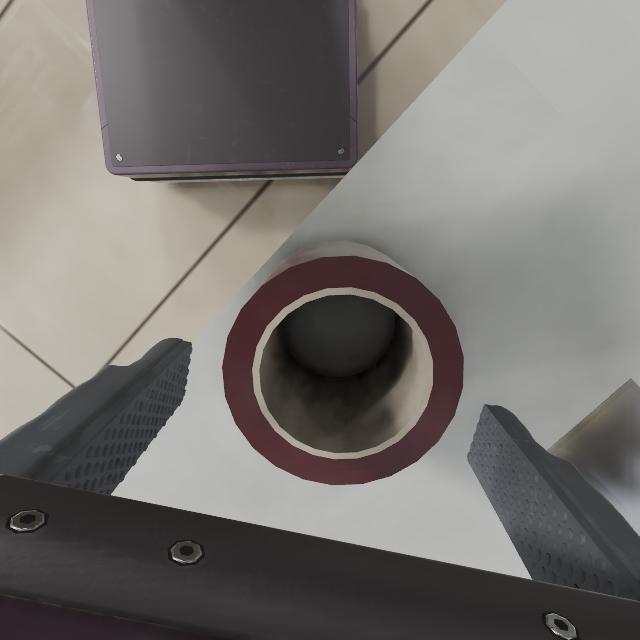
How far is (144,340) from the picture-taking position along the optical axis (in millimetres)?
1059

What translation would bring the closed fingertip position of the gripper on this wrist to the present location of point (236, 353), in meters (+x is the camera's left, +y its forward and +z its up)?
(0.040, 0.023, 0.017)

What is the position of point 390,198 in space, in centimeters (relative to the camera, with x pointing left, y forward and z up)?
(-4.2, 28.8, 7.2)

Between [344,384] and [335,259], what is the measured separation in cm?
12.2

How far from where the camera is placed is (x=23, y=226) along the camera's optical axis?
3.308 ft

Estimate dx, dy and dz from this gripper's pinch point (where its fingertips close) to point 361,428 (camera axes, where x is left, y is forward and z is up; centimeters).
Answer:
(-1.5, 5.3, -2.2)

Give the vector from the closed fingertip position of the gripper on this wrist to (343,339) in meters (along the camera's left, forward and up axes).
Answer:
(-0.010, 0.124, 0.019)

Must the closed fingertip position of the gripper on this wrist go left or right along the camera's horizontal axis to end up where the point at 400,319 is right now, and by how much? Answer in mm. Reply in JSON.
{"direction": "right", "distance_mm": 40}

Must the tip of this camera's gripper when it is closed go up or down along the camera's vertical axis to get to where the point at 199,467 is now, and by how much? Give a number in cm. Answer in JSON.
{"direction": "down", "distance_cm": 6.9}

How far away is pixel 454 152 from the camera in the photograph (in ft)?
0.923

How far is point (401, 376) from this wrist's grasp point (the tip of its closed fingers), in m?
0.080

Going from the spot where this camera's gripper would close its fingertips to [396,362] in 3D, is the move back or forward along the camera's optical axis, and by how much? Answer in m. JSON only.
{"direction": "forward", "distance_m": 0.091}

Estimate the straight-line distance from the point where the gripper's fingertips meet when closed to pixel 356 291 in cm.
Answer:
4.7

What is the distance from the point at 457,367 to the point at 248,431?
95 mm

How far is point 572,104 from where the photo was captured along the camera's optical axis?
0.275 metres

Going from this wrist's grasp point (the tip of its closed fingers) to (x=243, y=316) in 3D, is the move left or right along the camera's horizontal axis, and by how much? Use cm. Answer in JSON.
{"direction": "left", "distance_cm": 3.7}

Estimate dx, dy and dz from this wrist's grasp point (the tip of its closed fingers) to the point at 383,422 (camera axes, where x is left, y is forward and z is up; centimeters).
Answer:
(-2.6, 4.8, -1.8)

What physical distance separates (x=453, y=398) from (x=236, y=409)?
9.5 cm

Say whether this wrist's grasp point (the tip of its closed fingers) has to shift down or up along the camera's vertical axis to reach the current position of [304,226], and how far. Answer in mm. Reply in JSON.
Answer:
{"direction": "up", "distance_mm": 88}

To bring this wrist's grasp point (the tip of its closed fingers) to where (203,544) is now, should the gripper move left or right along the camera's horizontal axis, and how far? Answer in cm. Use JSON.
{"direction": "left", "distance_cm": 2.0}
